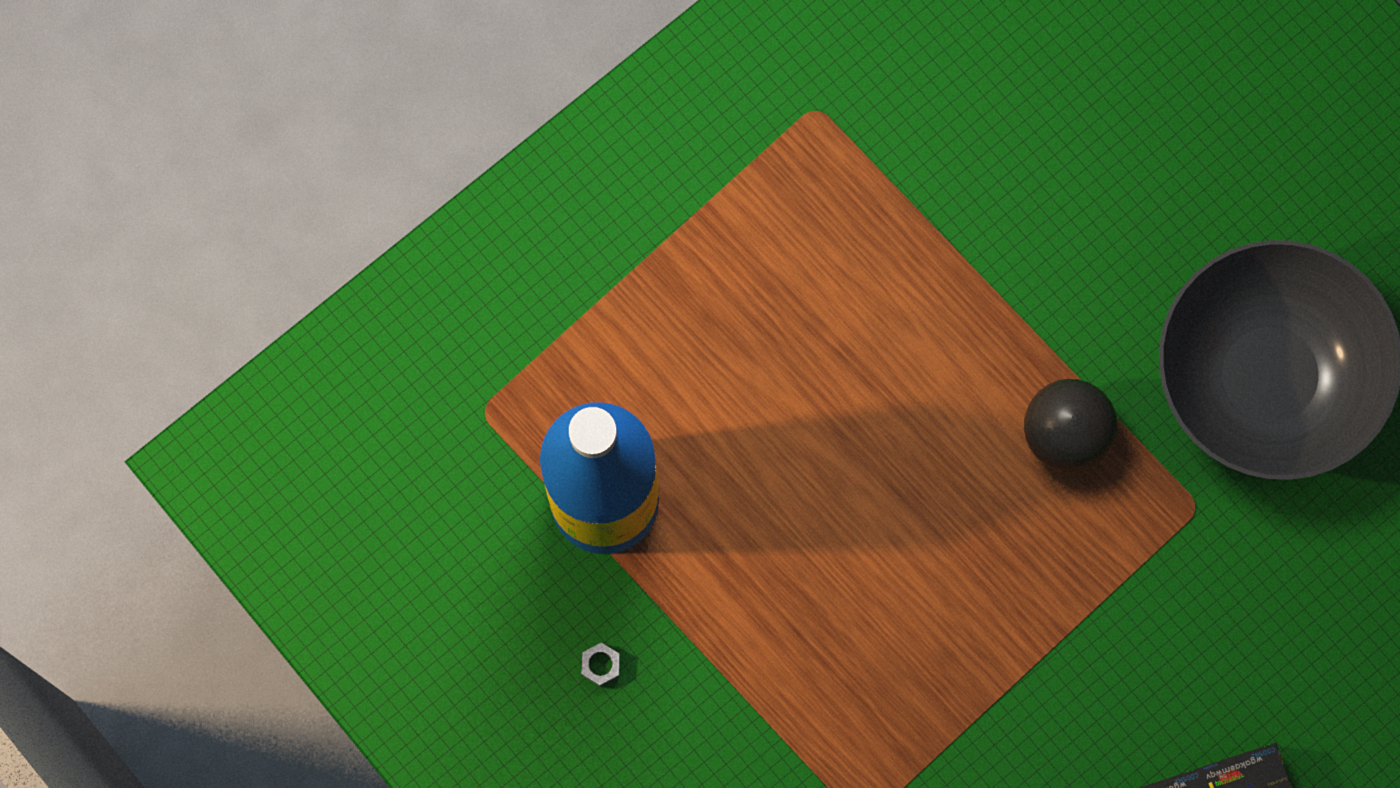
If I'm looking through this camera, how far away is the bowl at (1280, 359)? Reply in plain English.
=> From the viewpoint of this photo, the bowl at (1280, 359) is 3.16 meters away.
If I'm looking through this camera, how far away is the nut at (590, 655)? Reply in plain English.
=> The image puts the nut at (590, 655) at a depth of 3.11 meters.
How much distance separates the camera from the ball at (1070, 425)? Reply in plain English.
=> The distance from the camera to the ball at (1070, 425) is 3.09 meters.
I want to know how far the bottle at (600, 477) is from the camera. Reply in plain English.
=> The bottle at (600, 477) is at a depth of 2.92 meters.
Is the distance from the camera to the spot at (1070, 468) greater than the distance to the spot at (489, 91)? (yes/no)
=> no
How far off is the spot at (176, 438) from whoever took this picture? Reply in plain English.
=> In camera coordinates, the spot at (176, 438) has a depth of 3.16 meters.
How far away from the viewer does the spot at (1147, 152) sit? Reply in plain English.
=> The distance between the lens and the spot at (1147, 152) is 3.19 meters.
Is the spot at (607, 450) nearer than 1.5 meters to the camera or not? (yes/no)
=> no
